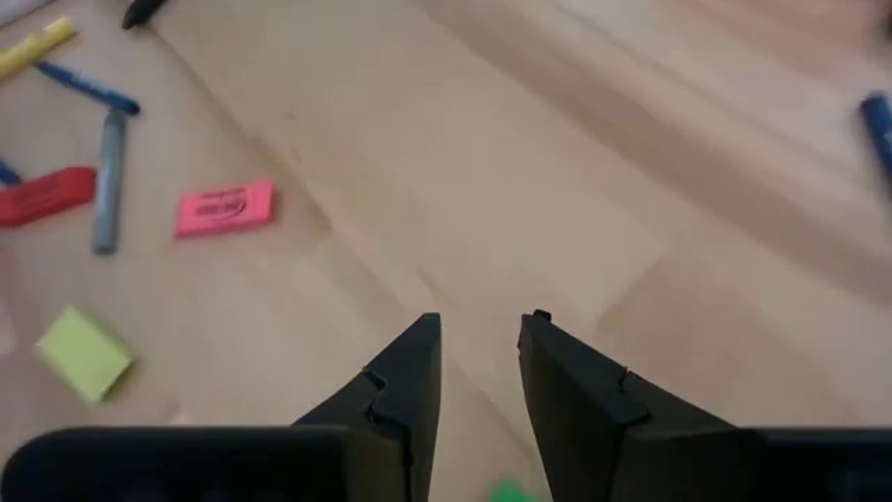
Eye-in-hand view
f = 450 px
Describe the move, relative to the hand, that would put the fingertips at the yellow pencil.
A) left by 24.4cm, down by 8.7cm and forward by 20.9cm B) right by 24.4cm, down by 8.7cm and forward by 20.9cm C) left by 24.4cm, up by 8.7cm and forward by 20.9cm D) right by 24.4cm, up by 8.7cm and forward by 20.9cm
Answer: C
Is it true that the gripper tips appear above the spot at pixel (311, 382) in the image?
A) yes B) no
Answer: A
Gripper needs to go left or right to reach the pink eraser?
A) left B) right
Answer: A
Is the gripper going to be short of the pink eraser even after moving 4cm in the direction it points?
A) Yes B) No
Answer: A
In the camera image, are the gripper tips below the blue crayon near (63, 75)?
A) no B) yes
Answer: B
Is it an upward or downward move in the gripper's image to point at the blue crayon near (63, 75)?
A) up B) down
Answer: A
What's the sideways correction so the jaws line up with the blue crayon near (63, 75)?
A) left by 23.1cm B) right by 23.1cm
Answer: A
